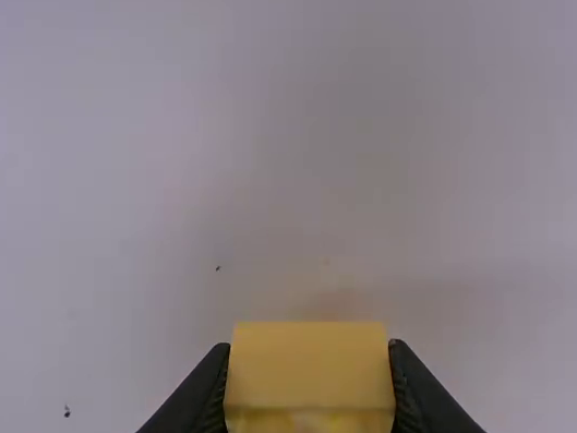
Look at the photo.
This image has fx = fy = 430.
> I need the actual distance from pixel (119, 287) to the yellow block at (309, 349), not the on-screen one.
Straight line: 0.057 m.
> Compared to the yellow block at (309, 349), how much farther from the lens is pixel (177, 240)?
0.025 m behind.
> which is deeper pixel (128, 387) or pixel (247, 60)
Pixel (128, 387) lies farther out.
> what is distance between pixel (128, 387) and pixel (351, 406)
About 0.072 m apart.
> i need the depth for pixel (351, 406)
Estimated at 0.078 m.
